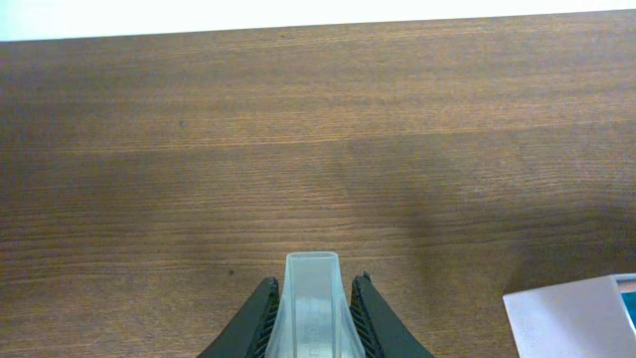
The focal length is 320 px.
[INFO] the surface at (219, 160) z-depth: 0.283 m
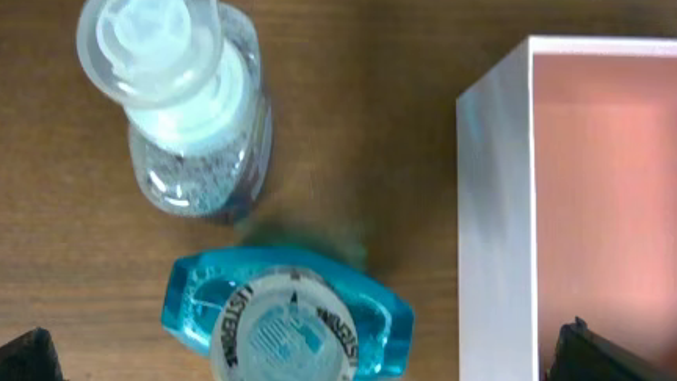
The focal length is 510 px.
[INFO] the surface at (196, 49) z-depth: 0.126 m
